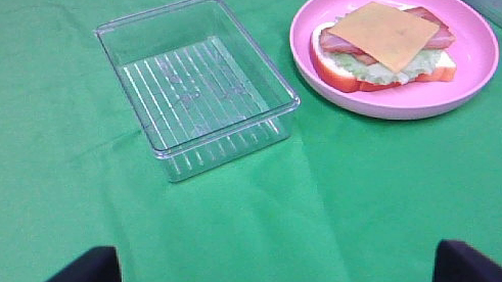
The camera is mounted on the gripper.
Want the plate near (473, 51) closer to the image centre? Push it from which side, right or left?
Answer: right
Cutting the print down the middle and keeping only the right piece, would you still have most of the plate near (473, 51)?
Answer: yes
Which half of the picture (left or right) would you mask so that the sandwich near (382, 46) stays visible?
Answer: left
